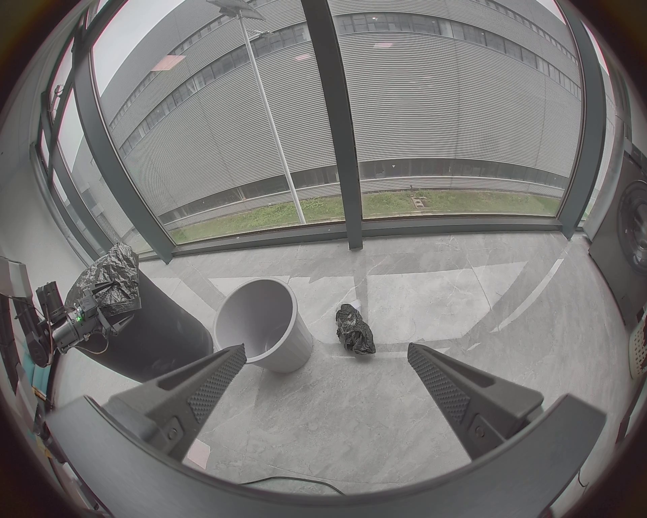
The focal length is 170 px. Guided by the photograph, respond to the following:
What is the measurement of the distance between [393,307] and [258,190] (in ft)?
2.620

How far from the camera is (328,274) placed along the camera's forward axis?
734 millimetres

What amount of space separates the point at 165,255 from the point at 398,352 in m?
1.648

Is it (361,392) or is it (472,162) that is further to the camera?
(472,162)

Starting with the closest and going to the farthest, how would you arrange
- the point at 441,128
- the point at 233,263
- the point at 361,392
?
1. the point at 361,392
2. the point at 441,128
3. the point at 233,263

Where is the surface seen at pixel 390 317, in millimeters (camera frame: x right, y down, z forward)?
(222, 192, 544)

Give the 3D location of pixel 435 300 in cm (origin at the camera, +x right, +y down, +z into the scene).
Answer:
(39.0, 14.2, 53.7)

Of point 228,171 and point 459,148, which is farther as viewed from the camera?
point 228,171

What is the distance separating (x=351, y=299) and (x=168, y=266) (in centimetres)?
139.1

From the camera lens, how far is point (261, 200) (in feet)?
2.791

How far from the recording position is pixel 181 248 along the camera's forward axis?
1.144 m

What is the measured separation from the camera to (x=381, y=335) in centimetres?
51.0

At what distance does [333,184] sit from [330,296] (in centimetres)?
48.8

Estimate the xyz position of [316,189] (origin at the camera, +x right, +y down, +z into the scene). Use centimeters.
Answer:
(-3.1, -32.7, 77.7)

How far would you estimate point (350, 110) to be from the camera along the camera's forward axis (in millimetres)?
469

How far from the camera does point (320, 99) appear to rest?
1.654ft

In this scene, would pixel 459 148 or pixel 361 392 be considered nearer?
pixel 361 392

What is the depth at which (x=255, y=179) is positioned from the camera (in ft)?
2.521

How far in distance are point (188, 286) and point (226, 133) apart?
0.850m

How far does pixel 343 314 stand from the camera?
51.3cm

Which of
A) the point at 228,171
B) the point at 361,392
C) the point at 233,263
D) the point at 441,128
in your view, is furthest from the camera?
the point at 233,263

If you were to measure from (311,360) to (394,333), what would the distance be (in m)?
0.276

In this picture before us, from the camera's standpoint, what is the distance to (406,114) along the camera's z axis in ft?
1.604
